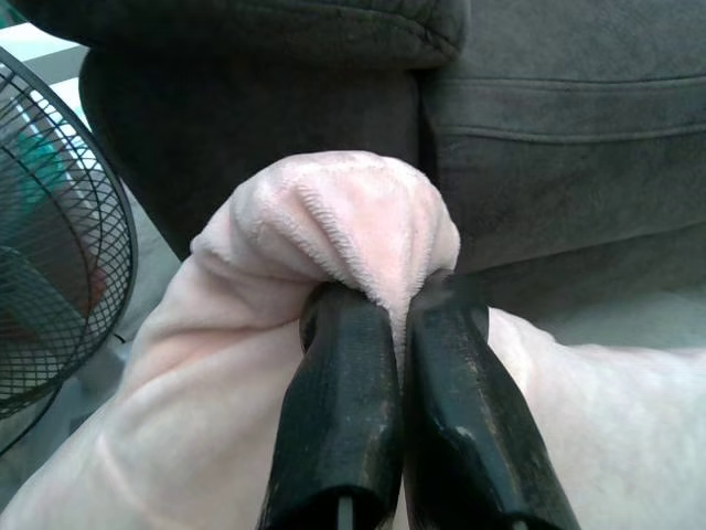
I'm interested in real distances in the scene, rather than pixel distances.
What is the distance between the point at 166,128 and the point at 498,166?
0.234m

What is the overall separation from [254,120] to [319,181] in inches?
8.76

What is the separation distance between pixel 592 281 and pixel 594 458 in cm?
41.3

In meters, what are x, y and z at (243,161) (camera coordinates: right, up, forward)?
(-0.077, 0.069, 0.312)

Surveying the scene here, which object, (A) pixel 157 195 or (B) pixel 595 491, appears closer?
(B) pixel 595 491

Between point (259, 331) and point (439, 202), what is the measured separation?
58 millimetres

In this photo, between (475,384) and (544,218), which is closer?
(475,384)

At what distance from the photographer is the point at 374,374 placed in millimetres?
63

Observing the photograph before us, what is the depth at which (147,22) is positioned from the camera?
8.72 inches

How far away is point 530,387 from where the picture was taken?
13.4 centimetres

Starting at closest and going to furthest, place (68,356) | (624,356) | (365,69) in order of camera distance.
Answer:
(624,356), (365,69), (68,356)

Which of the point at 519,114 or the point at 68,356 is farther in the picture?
the point at 68,356

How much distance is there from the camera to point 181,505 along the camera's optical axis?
0.121 metres

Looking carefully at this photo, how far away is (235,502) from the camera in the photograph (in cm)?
11.9

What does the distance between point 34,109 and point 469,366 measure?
345 millimetres

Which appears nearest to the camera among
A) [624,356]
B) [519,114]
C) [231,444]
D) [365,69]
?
[231,444]

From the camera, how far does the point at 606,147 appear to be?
34.3cm

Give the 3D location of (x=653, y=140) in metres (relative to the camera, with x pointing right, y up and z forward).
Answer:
(0.236, 0.094, 0.349)

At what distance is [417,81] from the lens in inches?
12.14

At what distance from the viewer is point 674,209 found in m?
0.404

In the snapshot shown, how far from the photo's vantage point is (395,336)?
0.251 feet

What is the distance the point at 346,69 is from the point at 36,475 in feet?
0.787

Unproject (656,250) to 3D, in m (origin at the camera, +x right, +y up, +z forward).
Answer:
(0.328, 0.011, 0.478)
